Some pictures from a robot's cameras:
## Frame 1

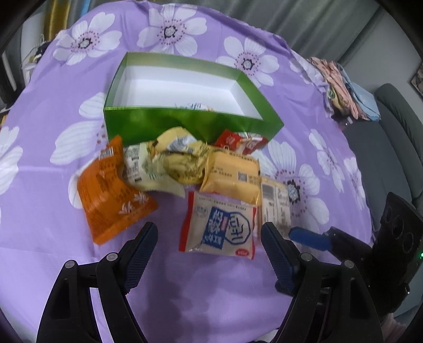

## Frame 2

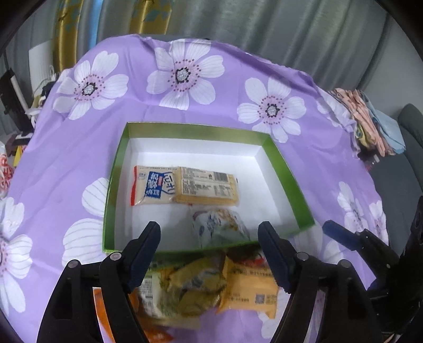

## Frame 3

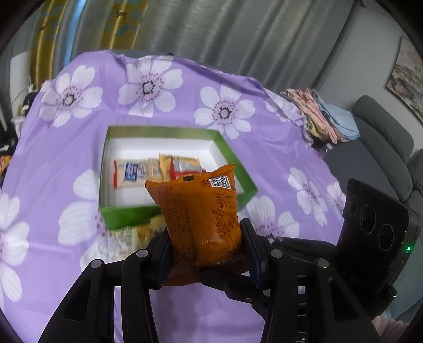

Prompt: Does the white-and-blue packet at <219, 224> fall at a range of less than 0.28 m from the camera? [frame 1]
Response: Yes.

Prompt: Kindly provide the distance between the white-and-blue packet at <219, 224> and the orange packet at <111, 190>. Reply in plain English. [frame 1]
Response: They're about 0.120 m apart.

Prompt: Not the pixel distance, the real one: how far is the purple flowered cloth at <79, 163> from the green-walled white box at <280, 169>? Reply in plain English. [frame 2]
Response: The distance is about 0.369 m.

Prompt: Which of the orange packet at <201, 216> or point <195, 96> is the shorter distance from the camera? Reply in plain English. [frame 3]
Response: The orange packet at <201, 216> is the nearer one.

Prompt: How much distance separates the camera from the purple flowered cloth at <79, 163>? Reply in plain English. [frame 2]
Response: 0.226 m.

